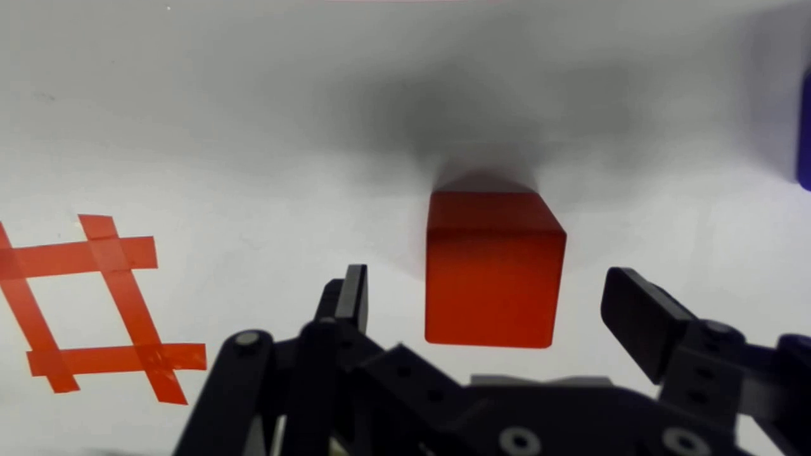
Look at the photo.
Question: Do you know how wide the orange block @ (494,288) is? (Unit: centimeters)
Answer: 4.9 centimeters

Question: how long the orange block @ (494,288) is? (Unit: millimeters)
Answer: 76 millimeters

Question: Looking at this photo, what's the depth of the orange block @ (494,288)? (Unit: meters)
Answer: 0.162 meters

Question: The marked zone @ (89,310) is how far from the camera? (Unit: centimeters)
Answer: 24.6 centimeters

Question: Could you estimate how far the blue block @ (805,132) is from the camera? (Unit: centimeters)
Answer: 17.6 centimeters

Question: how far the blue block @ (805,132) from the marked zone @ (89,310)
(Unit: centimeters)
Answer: 35.8 centimeters

